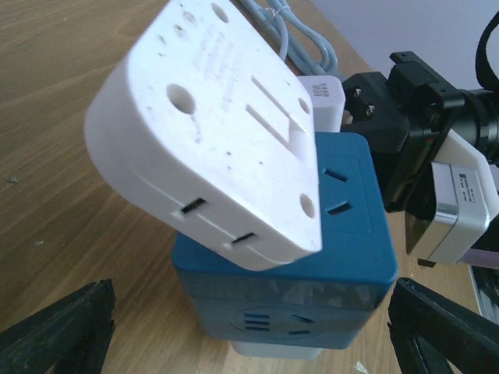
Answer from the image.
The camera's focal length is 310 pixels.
Looking at the blue socket block at 313,301, you'd find the gripper off to the left in this shot.
Relative to the white adapter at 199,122, the blue socket block at 313,301 is on the right in the image.
Judged by distance to the camera, the white adapter versus the blue socket block at 313,301 is closer.
The white adapter is the target; the vertical direction the blue socket block at 313,301 needs to travel in the image is up.
